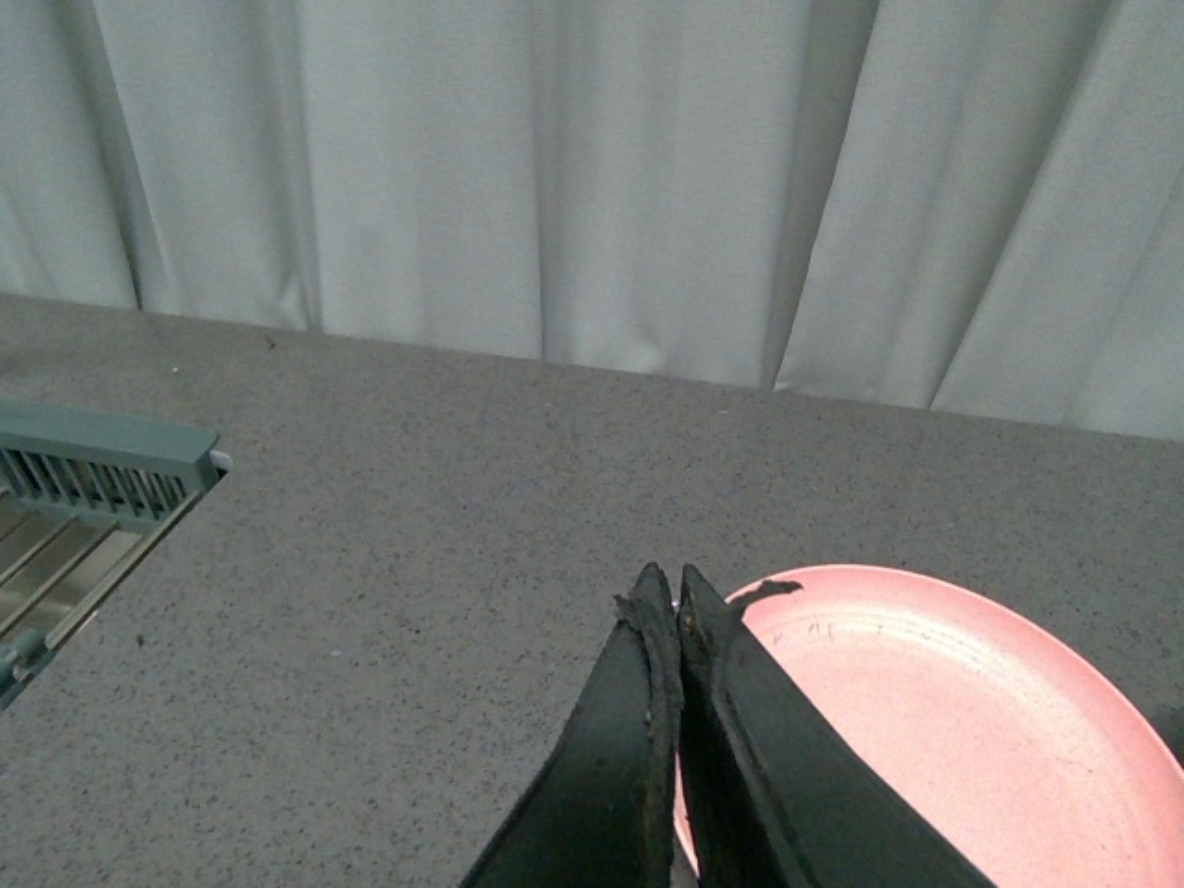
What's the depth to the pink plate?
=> 352mm.
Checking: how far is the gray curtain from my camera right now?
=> 507mm.
